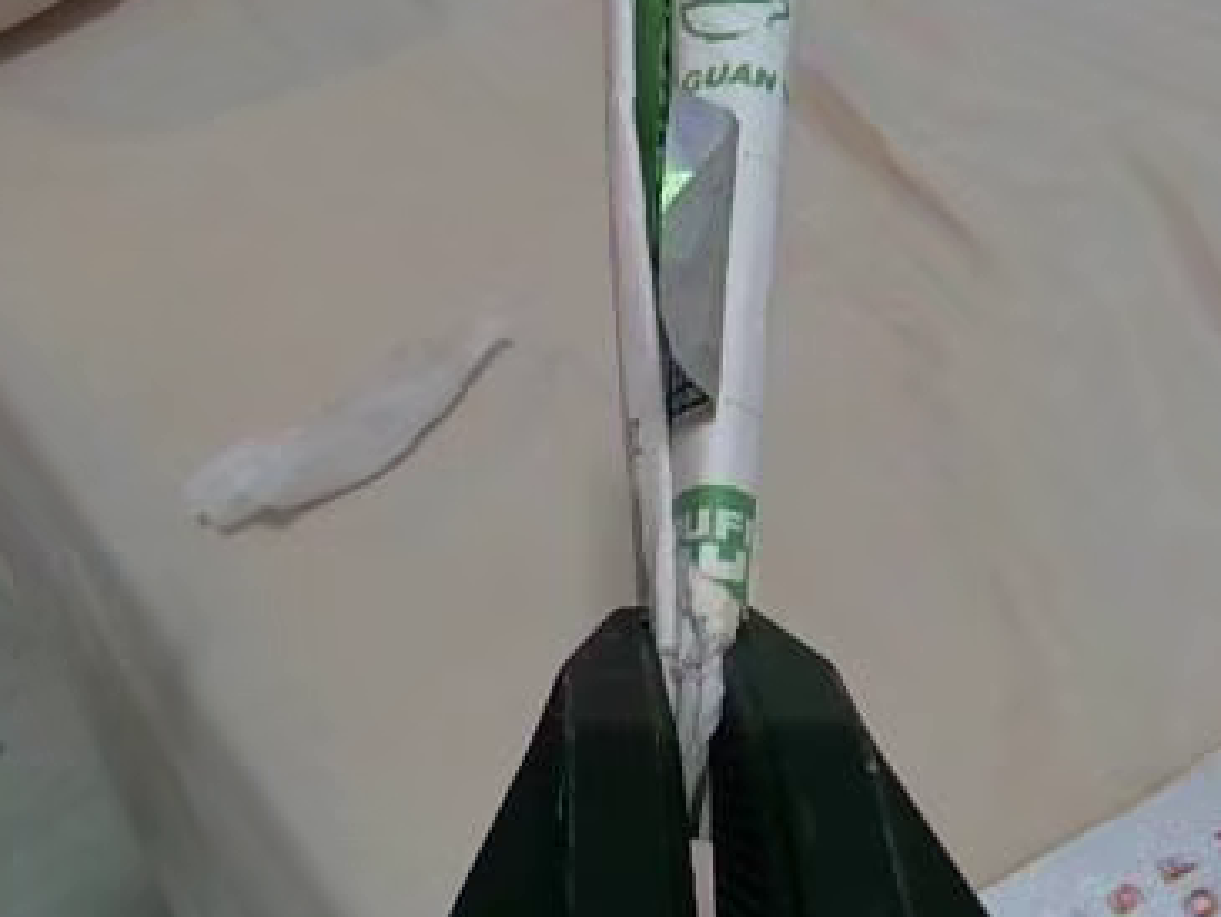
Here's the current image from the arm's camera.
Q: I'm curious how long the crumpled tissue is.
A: 0.107 m.
